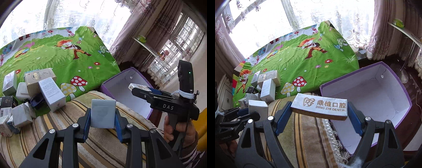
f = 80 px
Taking depth into account, what's the distance between the green cloth at <305, 58> and the point at <316, 52>? I need it in millimeters. Answer in a sentence.
Taking depth into account, the green cloth at <305, 58> and the point at <316, 52> are 66 mm apart.
Estimate depth: the green cloth at <305, 58>. I need it in millimeters. Answer in a sentence.
In this image, the depth of the green cloth at <305, 58> is roughly 375 mm.
Which is at less depth: the long dental box at <320, 106> or the point at <316, 82>? Answer in a sentence.
Of the long dental box at <320, 106> and the point at <316, 82>, nearest the camera position is the long dental box at <320, 106>.
what is distance of the point at <273, 127> to the camera
I need it in millimeters. Answer in a sentence.
As far as I can tell, the point at <273, 127> is 61 mm from the camera.
Camera-to-point at <313, 78> range? I need it in millimeters. Answer in a sentence.
From where the picture was taken, the point at <313, 78> is about 295 mm away.
Can you measure the point at <355, 120> to the long dental box at <320, 106>? I need it in millimeters. Answer in a sentence.
A straight line from the point at <355, 120> to the long dental box at <320, 106> would be 49 mm long.
I'm trying to tell which is farther from the camera, the point at <312, 86> or the point at <316, 52>. Answer in a sentence.
Of the two, the point at <312, 86> and the point at <316, 52>, the farther is the point at <316, 52>.
Could you estimate how far the point at <289, 33> is from the camera? I need it in millimeters. Answer in a sentence.
The point at <289, 33> is at a depth of 618 mm.
